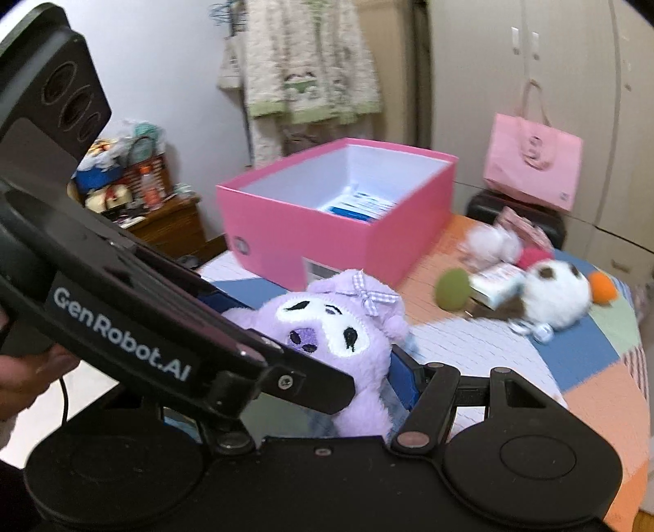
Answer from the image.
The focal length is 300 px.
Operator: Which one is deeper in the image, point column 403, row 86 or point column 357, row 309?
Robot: Point column 403, row 86.
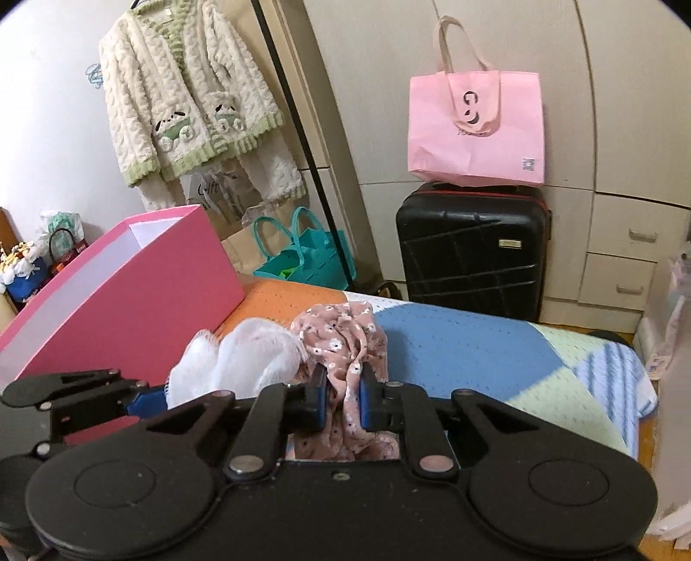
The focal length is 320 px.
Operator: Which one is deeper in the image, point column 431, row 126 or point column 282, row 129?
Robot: Point column 282, row 129.
